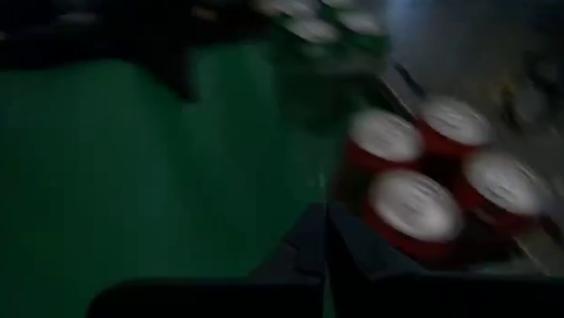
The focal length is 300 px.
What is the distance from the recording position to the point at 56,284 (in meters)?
0.288

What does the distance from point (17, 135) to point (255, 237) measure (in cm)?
36.6

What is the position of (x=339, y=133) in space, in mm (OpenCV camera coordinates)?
(81, -36, 417)

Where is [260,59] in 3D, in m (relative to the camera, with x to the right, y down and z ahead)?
(-0.037, -0.176, 0.533)

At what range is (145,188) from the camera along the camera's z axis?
14.12 inches

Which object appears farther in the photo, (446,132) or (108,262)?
(108,262)

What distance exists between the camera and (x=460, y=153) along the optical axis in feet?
0.740

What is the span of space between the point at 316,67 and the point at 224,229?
211 mm

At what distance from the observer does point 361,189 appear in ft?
0.749

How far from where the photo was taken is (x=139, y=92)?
0.476 metres

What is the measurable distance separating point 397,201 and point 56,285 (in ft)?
1.054

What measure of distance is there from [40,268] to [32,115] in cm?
25.5

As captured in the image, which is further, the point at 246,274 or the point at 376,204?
the point at 246,274

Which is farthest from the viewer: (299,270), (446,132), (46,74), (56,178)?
(46,74)

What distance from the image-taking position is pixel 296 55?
352 millimetres

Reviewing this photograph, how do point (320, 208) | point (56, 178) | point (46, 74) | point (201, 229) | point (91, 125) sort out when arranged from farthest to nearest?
1. point (46, 74)
2. point (91, 125)
3. point (56, 178)
4. point (201, 229)
5. point (320, 208)

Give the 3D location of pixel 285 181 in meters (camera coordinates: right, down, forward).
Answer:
(0.005, 0.027, 0.365)

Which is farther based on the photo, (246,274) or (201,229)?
(201,229)

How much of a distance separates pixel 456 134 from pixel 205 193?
0.266 m

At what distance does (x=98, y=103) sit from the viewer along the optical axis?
1.500 feet

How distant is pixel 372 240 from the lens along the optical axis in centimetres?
7.3

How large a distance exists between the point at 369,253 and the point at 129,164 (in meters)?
0.382

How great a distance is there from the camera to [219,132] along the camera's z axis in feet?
1.373
